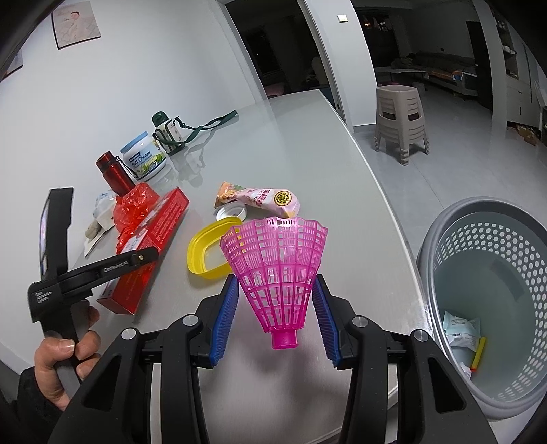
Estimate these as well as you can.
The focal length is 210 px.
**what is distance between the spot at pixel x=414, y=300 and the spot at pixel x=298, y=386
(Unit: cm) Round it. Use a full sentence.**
The spot at pixel x=414, y=300 and the spot at pixel x=298, y=386 sit about 10 cm from each other.

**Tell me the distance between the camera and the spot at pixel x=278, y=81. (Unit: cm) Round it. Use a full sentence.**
From where the picture was taken, the spot at pixel x=278, y=81 is about 393 cm away.

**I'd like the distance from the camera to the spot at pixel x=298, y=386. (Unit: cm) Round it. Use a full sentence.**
The distance between the lens and the spot at pixel x=298, y=386 is 11 cm.

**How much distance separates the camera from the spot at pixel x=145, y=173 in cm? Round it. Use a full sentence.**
Measured from the camera, the spot at pixel x=145, y=173 is 61 cm away.

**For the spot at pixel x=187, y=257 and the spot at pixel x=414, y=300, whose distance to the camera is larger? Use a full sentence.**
Of the spot at pixel x=187, y=257 and the spot at pixel x=414, y=300, the more remote from the camera is the spot at pixel x=187, y=257.

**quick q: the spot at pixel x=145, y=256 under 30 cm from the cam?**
yes

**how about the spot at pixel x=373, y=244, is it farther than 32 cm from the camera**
no

